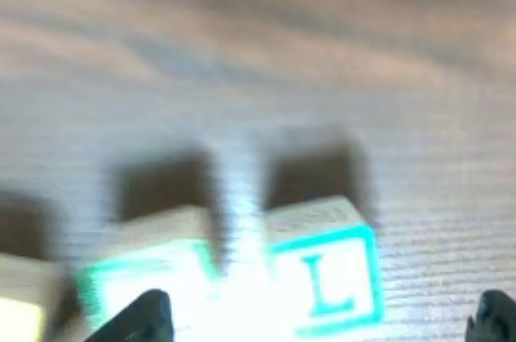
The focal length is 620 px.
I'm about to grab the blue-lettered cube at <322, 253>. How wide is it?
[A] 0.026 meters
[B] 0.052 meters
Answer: A
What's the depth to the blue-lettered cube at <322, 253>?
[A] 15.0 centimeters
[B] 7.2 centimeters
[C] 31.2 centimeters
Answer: A
